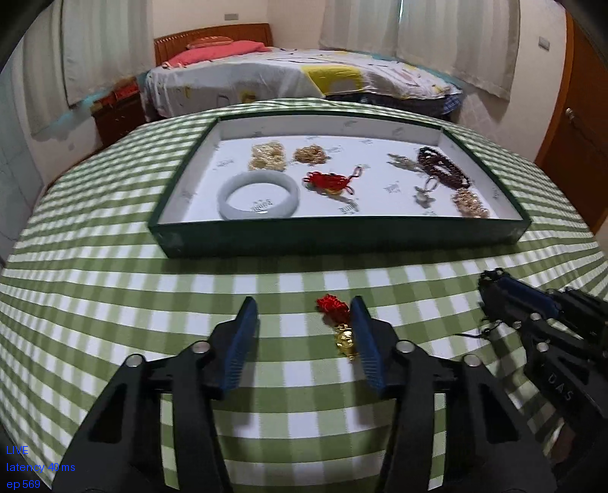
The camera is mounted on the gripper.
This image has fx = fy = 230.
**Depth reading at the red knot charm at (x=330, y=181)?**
7.6 inches.

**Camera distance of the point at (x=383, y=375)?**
2.6 inches.

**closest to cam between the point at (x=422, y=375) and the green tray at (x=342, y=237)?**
The point at (x=422, y=375).

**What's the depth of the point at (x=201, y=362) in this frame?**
2.7 inches.

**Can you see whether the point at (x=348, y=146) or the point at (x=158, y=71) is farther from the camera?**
The point at (x=158, y=71).

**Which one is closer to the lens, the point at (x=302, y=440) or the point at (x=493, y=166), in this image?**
The point at (x=302, y=440).

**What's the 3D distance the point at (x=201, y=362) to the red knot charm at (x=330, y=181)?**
6.6 inches.

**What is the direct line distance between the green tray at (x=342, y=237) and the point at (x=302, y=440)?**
4.7 inches.

